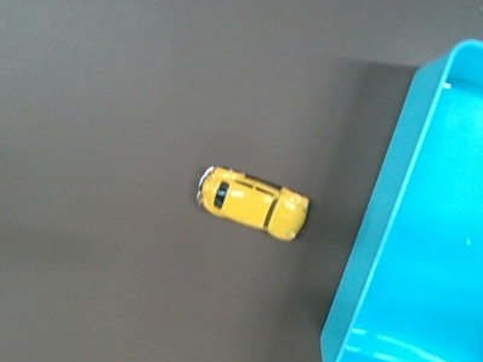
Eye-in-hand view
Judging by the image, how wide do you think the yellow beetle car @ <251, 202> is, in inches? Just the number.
1.8

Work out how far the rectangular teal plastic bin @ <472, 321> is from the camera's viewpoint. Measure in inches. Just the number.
19.6

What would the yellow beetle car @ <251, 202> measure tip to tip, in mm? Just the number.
109

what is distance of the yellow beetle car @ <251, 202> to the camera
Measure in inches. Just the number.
17.5

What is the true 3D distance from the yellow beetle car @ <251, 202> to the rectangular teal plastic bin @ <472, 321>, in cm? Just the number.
27.3

